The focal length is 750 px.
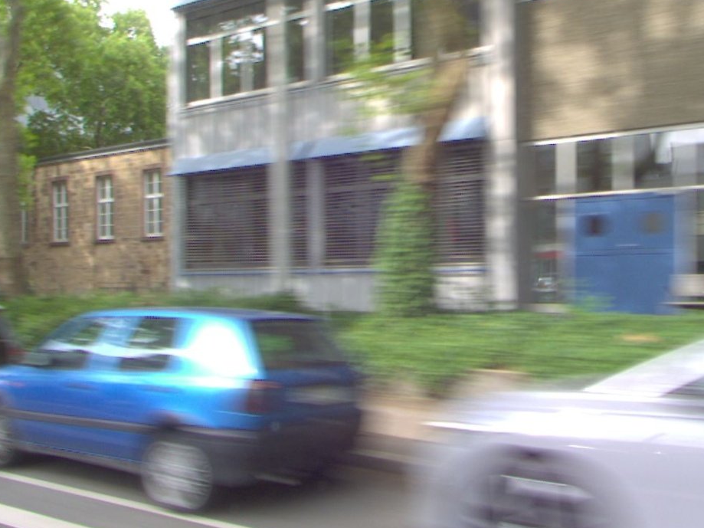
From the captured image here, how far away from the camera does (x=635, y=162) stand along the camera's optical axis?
1582cm

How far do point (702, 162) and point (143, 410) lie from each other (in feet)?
45.4

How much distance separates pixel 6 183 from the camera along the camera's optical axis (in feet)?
54.3

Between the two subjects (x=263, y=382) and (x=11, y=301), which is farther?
(x=11, y=301)

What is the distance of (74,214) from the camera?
3981cm

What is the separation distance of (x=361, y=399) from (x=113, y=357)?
6.41ft

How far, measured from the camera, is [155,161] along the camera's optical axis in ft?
119

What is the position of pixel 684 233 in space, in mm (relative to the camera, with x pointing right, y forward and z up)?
(5609, 12226, 504)

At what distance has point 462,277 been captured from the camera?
14.1m

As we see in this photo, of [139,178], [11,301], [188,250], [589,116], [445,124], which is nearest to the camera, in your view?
[445,124]

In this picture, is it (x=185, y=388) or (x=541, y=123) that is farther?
(x=541, y=123)

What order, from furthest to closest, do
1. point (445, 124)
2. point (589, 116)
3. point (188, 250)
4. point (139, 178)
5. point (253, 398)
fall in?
point (139, 178) → point (188, 250) → point (589, 116) → point (445, 124) → point (253, 398)

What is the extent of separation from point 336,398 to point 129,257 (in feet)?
108

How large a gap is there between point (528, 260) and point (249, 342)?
9528 millimetres

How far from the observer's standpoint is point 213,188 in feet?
64.3

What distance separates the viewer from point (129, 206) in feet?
122

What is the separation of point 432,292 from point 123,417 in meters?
5.62

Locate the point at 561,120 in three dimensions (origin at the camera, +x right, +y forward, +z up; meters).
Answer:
(3.84, 13.55, 2.53)

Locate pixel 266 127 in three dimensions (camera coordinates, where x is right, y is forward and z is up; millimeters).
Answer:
(-1843, 17103, 2912)

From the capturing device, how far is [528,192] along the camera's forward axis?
13982 millimetres

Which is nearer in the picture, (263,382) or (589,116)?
(263,382)

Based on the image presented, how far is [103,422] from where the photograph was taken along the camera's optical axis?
592cm

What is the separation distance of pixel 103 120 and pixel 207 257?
35024 millimetres
